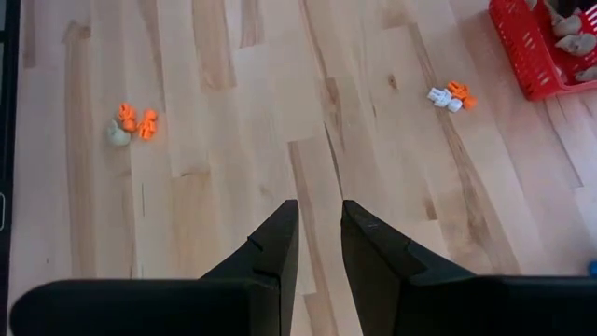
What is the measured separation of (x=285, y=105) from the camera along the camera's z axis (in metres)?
0.342

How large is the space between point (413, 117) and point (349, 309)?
206 millimetres

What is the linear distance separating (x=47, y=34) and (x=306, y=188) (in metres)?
0.395

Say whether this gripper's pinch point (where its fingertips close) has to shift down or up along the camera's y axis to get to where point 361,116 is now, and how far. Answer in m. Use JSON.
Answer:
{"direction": "up", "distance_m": 0.073}

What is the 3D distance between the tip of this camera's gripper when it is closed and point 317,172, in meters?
0.212

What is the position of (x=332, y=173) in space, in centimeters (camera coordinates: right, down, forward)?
(3.7, 0.7, 31.9)

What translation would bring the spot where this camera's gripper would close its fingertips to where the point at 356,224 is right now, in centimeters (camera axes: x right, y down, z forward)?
(0.6, -0.2, -2.3)

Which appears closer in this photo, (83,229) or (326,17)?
(83,229)

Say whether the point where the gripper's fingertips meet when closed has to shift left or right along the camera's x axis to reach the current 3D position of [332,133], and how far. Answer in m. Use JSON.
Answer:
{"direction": "right", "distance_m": 0.027}

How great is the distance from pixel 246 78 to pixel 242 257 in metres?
0.315

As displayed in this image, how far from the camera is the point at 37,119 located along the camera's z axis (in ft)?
1.194

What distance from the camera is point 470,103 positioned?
314 mm

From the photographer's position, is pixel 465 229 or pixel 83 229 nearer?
pixel 465 229

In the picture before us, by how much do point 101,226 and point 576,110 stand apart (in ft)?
1.691

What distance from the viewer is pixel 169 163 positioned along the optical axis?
0.336 m

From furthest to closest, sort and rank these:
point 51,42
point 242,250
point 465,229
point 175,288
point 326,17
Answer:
point 51,42 → point 326,17 → point 465,229 → point 242,250 → point 175,288

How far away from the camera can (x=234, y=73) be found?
0.357 metres

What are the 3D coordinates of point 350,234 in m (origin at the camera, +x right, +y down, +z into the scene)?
(0.016, 0.021, 0.093)

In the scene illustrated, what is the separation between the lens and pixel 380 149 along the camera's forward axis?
0.321 metres

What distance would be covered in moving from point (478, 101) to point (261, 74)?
0.239 metres

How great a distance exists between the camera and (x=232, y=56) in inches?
14.27

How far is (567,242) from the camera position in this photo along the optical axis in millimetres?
284

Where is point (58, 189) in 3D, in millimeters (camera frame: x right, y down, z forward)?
(-269, 26, 340)

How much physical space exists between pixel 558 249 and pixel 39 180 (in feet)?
1.791

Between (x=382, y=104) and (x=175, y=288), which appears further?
(x=382, y=104)

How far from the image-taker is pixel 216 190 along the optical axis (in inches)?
12.78

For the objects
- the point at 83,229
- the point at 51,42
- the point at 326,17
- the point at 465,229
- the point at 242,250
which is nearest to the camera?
the point at 242,250
